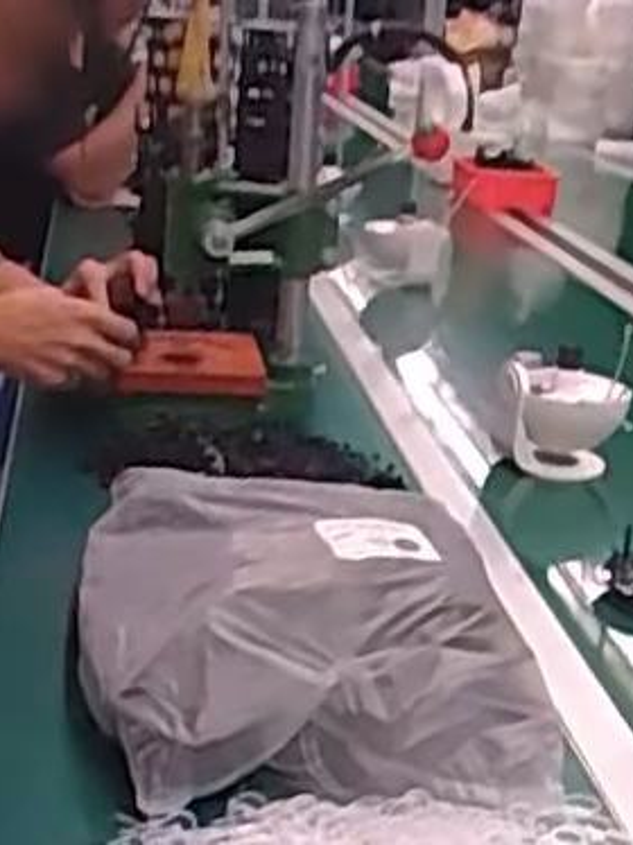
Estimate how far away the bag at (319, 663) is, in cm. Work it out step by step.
Opposite edges: (79, 671), (541, 671)
Actual size ~ 28.2 cm
Size in the image = 541 - 79 = 462 px
Focal length ~ 1480 px
Depth = focal length * actual size / size in the image = 1480 * 28.2 / 462 = 90.3 cm
